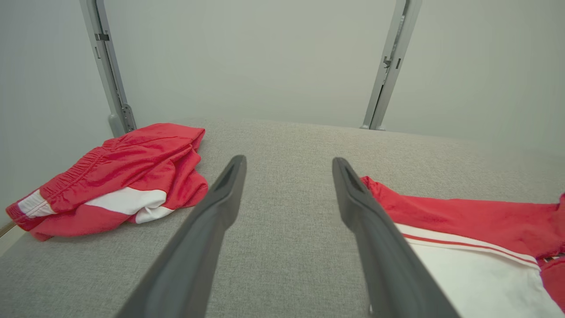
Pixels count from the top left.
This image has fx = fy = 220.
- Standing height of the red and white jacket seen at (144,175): 4.3 centimeters
